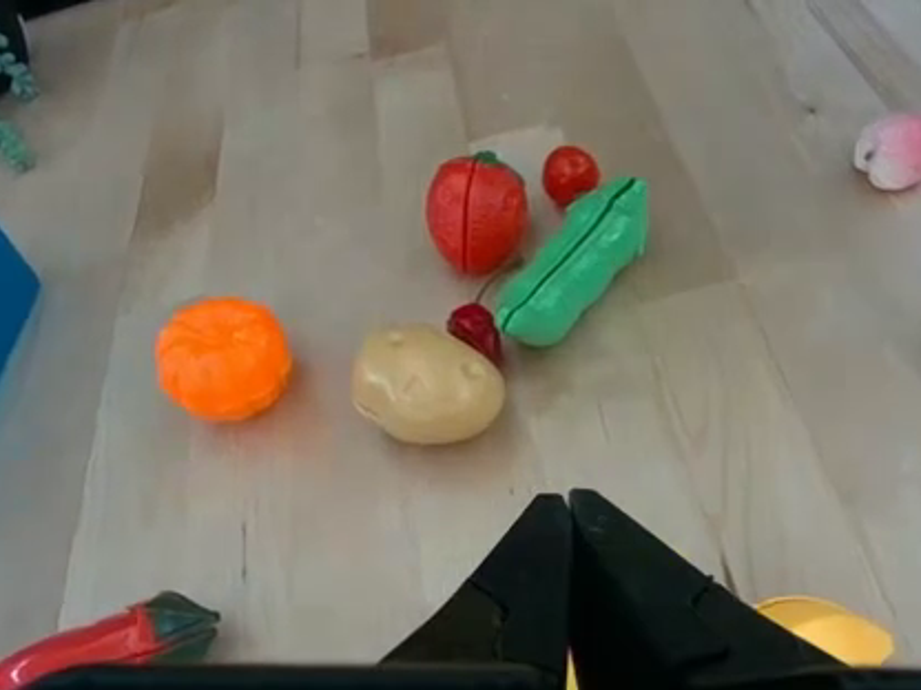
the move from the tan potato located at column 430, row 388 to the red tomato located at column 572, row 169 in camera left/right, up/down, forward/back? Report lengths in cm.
Right by 5.5 cm, up by 9.7 cm and forward by 6.5 cm.

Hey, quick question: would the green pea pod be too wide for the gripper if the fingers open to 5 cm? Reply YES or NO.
NO.

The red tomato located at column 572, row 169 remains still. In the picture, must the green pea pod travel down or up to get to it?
Up.

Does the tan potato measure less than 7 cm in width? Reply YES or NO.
YES.

